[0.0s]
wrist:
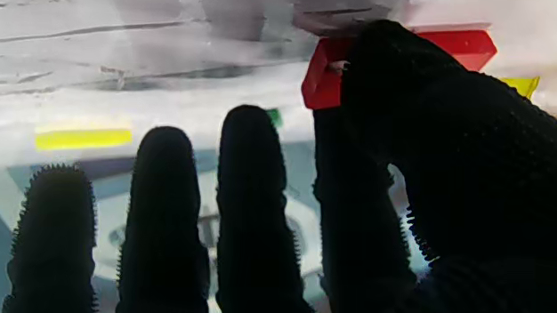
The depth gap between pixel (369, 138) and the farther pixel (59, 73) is 0.03 m.
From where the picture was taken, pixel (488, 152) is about 0.06 m away.
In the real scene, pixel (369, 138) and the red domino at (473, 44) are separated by 0.04 m, point to point.
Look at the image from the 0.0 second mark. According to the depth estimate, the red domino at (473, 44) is 0.10 m from the camera.
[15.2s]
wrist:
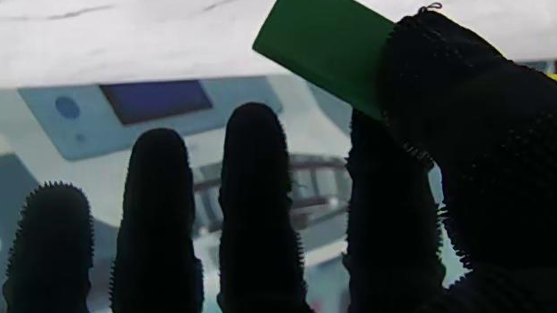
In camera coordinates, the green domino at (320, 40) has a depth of 0.10 m.
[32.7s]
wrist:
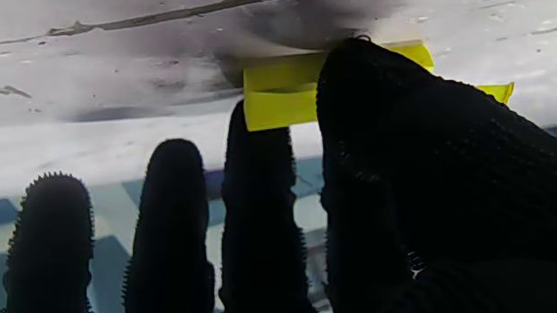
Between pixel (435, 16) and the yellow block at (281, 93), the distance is 0.03 m.
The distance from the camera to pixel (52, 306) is 0.10 m.
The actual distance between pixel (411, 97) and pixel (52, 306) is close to 0.08 m.
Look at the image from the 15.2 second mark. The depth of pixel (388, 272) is 0.11 m.
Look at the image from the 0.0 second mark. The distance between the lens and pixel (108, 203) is 0.70 m.
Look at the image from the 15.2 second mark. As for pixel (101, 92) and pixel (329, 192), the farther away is pixel (329, 192).
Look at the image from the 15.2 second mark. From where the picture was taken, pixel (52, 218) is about 0.12 m away.
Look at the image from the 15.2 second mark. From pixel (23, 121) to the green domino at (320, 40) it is 0.53 m.
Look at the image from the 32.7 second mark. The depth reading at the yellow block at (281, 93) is 0.09 m.
